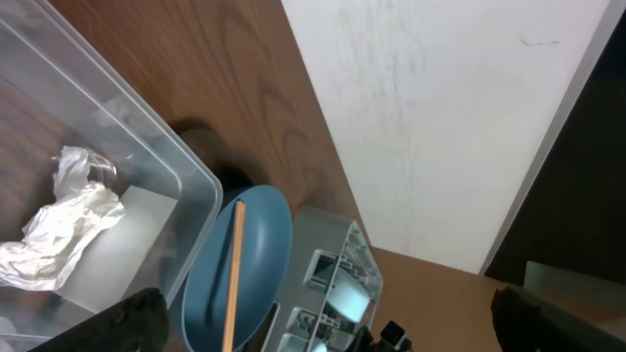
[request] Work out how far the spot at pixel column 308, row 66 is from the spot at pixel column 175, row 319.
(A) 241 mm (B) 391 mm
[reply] B
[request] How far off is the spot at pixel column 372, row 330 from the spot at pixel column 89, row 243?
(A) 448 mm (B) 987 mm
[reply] B
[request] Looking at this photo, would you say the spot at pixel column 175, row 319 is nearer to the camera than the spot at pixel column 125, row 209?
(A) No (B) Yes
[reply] A
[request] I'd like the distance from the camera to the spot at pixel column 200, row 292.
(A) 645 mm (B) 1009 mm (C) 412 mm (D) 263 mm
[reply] C
